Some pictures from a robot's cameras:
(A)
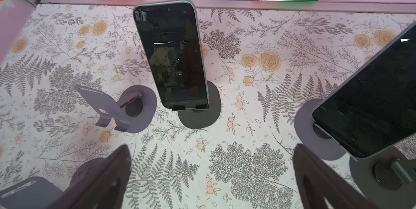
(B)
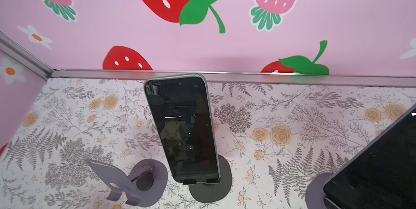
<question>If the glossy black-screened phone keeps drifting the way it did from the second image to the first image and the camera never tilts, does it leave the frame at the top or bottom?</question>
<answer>top</answer>
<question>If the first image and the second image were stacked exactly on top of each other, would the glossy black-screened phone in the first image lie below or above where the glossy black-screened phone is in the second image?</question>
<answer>above</answer>
